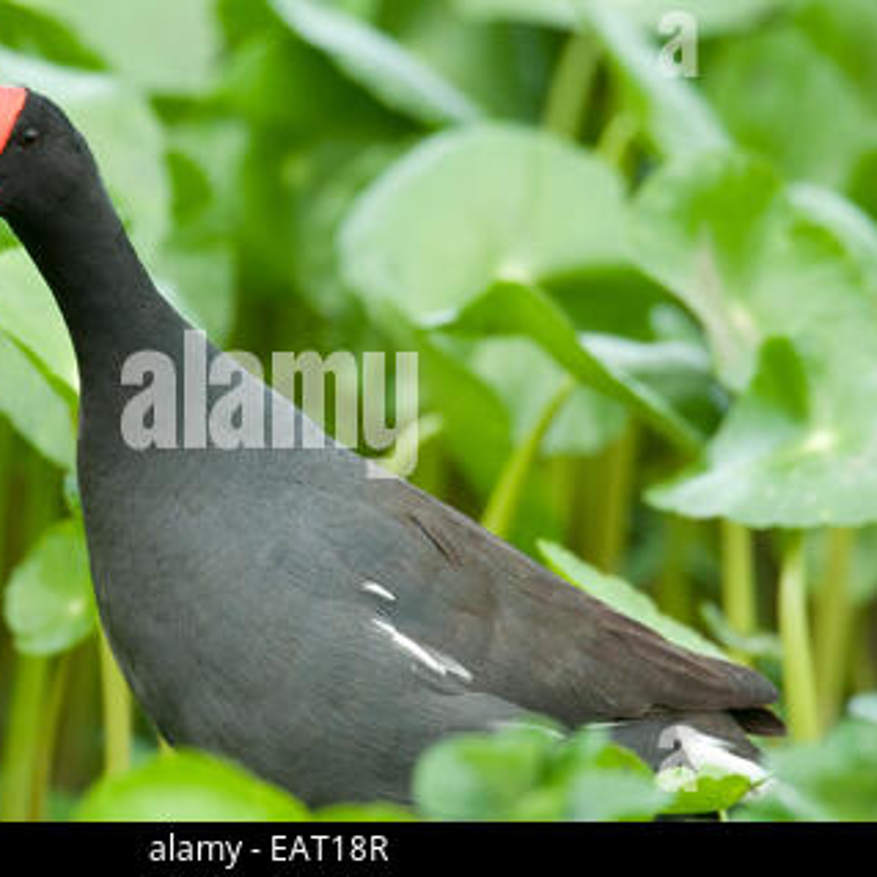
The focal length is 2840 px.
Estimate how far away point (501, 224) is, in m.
1.057
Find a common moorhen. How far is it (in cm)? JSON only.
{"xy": [298, 540], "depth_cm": 73.6}
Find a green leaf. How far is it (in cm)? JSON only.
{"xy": [479, 218], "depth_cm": 105.4}
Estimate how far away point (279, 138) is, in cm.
119.4
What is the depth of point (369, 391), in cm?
109.3
